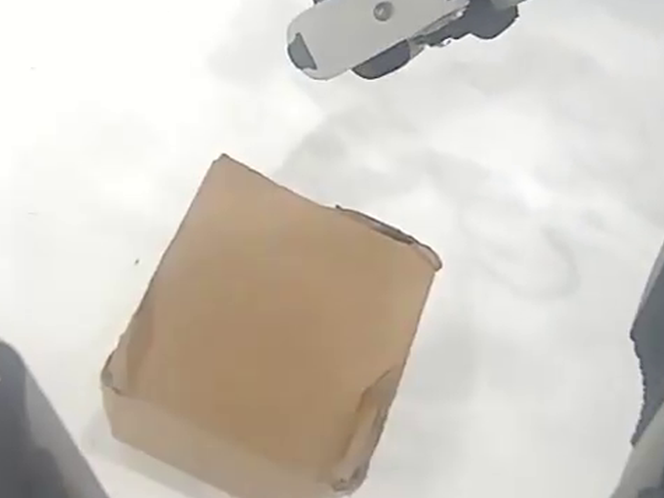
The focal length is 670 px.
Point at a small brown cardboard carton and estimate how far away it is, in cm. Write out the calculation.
Location: (260, 357)
Edges: (151, 283), (391, 400)
Size in pixels = sqrt((391 - 151)^2 + (400 - 283)^2) = 267 px
Physical size ≈ 7.8 cm
Distance from the camera = focal length * physical size / size in pixels = 670 * 7.8 / 267 = 19.6 cm
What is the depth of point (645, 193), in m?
0.381
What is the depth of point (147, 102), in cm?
32.2
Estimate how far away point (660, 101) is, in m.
0.427
